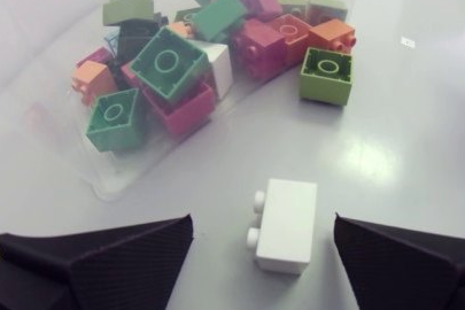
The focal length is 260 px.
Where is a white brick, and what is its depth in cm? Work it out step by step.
Location: (287, 225)
Edge pixels: (259, 223), (314, 230)
Size in pixels = sqrt((314 - 259)^2 + (230 - 223)^2) = 55 px
Actual size ≈ 1.9 cm
Distance = focal length * actual size / size in pixels = 260 * 1.9 / 55 = 9.0 cm
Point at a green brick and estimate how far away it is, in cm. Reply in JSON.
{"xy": [325, 74], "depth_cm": 15.2}
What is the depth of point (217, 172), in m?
0.140
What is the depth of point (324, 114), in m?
0.160
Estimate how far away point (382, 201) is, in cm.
12.6
